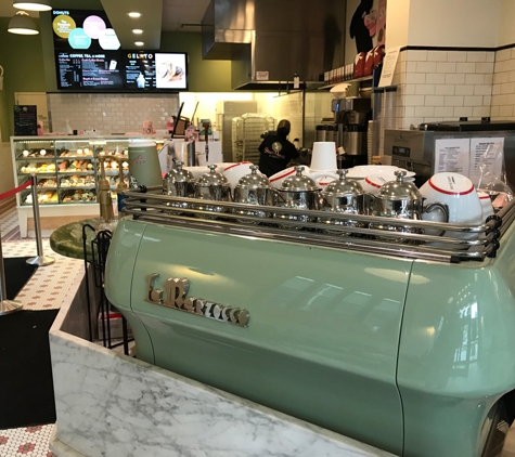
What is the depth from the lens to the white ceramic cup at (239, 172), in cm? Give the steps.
Edges: (229, 183), (251, 163)
Real span across the view ≈ 8.4 cm
Span in pixels = √((251 − 229)² + (183 − 163)²) = 30 px
Focal length ≈ 490 px
Distance from the camera = focal length × real span / span in pixels = 490 × 8.4 / 30 = 137.2 cm
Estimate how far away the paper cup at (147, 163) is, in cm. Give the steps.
Edges: (141, 139), (148, 188)
Real span across the view ≈ 17.3 cm
Span in pixels = √((148 − 141)² + (188 − 139)²) = 49 px
Distance from the camera = focal length × real span / span in pixels = 490 × 17.3 / 49 = 173.0 cm
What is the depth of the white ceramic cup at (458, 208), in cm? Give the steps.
Edges: (451, 172), (451, 237)
Real span across the view ≈ 12.9 cm
Span in pixels = 237 − 172 = 65 px
Distance from the camera = focal length × real span / span in pixels = 490 × 12.9 / 65 = 97.2 cm
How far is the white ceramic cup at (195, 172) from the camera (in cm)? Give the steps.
Edges: (183, 168), (208, 167)
Real span across the view ≈ 8.6 cm
Span in pixels = √((208 − 183)² + (168 − 167)²) = 25 px
Distance from the camera = focal length × real span / span in pixels = 490 × 8.6 / 25 = 168.6 cm
